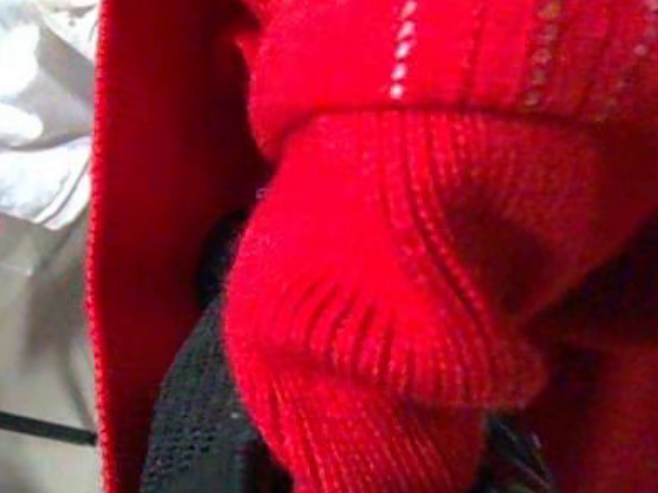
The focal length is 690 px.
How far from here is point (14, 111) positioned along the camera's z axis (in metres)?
0.342

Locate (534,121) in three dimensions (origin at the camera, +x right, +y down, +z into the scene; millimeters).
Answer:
(15, -9, 51)

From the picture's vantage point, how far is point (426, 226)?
5.0 cm

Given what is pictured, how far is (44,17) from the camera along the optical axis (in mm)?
339

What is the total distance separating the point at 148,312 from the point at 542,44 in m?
0.061

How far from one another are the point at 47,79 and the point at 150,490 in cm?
33.6

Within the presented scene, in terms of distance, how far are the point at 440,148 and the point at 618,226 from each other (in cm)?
1.8

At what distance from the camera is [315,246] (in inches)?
2.05

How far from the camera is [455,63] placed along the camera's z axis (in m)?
0.049

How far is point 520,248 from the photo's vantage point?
5.4 cm

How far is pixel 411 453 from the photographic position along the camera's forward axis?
0.177 feet

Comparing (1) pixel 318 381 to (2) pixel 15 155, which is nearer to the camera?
(1) pixel 318 381

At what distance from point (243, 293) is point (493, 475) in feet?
0.097

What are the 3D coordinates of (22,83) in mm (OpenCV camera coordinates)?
(-163, -86, 340)

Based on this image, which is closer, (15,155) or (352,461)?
(352,461)

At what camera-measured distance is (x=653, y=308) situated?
6.7 cm

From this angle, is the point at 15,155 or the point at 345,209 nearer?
the point at 345,209
